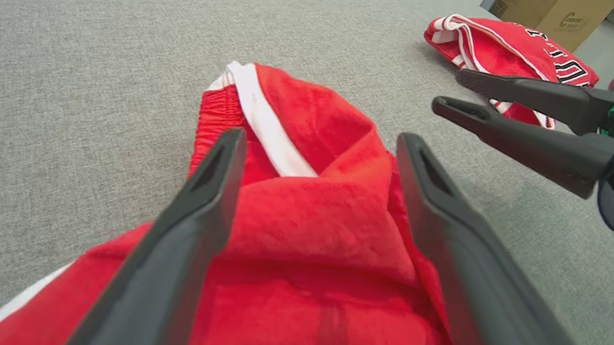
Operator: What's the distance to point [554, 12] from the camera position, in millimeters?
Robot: 904 millimeters
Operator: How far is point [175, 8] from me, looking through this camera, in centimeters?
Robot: 29.4 centimeters
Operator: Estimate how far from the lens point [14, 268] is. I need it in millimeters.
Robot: 155 millimeters
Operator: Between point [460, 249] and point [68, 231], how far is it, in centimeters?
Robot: 16.4 centimeters
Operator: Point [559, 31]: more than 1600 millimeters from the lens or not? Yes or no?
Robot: no
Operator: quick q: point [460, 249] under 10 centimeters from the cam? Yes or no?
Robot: yes
